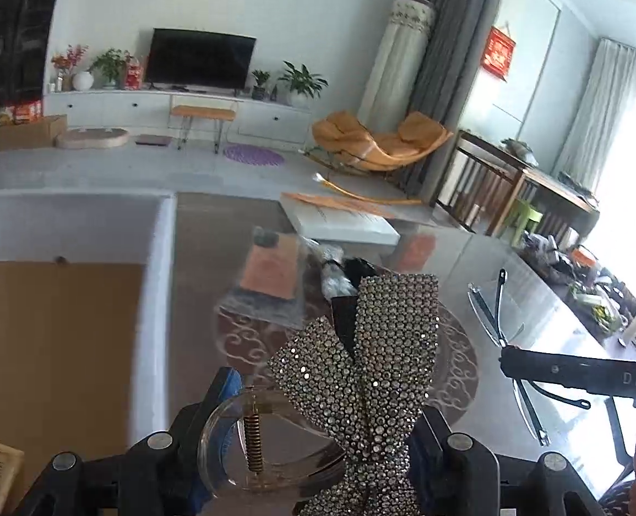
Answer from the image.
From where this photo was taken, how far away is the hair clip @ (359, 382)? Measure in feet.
It's 0.3 feet away.

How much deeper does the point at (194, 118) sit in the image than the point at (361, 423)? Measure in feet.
It's 8.8 feet deeper.

